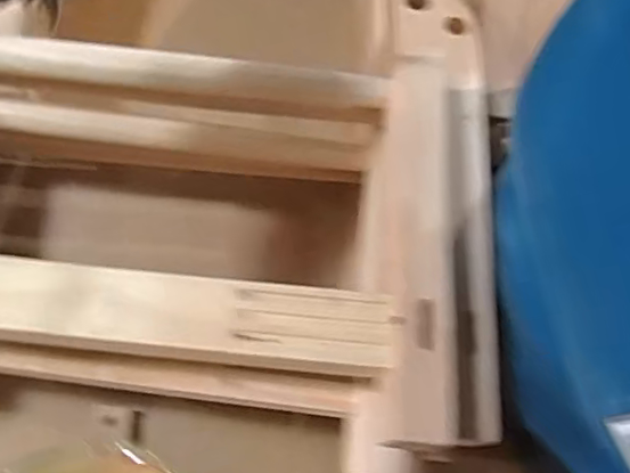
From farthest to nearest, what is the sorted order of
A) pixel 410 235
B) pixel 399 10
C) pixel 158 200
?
pixel 158 200 > pixel 399 10 > pixel 410 235

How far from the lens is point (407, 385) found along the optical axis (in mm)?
359

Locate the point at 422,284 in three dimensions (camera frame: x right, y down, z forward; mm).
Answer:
(58, 27, 380)

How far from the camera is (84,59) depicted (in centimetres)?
40.8

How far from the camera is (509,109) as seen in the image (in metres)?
0.517

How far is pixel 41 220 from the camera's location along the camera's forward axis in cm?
57.6

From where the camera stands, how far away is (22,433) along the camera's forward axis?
50.9cm

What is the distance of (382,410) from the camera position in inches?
16.41

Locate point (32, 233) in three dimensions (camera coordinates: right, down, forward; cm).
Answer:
(-26.2, -0.3, 56.9)

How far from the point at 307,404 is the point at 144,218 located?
25.8 cm

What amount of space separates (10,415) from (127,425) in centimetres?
10.3

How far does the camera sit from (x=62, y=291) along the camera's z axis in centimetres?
35.3

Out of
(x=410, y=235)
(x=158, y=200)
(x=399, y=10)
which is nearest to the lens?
(x=410, y=235)

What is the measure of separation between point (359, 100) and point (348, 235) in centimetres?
15.3

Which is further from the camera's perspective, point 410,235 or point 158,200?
point 158,200

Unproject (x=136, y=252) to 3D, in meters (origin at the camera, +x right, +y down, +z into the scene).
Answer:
(-0.165, 0.015, 0.578)

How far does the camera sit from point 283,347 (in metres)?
0.365

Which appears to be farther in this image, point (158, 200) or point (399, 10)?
point (158, 200)

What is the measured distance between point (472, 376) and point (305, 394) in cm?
10.3

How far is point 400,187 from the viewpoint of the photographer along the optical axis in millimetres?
416

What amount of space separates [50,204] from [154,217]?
0.327ft

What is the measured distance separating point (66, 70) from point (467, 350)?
1.019 feet
